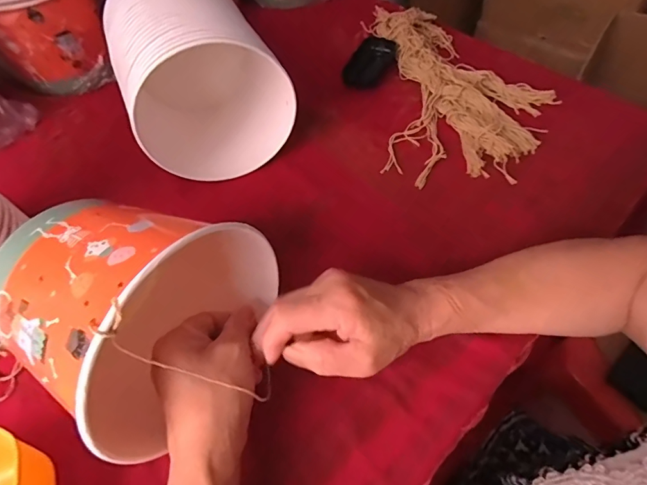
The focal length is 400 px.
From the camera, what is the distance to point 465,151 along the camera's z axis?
0.477 m

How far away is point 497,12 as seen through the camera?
1.202 m

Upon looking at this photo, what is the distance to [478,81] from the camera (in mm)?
522

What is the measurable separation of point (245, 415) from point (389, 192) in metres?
0.276

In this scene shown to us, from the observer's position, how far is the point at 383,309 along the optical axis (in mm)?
287

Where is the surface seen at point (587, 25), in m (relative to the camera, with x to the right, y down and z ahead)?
(0.774, -0.637, 1.049)

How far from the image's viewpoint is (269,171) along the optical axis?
477mm

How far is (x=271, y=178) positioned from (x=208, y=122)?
117 millimetres

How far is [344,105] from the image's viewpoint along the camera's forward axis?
54.7 cm

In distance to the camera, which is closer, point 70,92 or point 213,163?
point 213,163

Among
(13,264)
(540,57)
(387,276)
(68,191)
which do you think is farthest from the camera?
(540,57)

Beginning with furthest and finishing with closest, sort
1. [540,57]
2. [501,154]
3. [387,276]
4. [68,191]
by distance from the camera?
[540,57] > [68,191] > [501,154] > [387,276]

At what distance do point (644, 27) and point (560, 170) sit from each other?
29.19 inches

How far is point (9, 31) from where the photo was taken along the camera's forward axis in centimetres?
53.4

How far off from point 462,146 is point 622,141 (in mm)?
209

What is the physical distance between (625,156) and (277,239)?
44.0 centimetres

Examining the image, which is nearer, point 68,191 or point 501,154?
point 501,154

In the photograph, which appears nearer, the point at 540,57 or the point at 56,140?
the point at 56,140

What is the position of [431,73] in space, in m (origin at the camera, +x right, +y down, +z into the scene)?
(0.153, -0.238, 0.533)

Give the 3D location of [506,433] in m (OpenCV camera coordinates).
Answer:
(0.236, 0.242, 0.499)

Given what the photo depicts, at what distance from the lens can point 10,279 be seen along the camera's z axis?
0.925ft

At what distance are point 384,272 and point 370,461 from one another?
0.169 meters

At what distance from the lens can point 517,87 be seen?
1.693ft
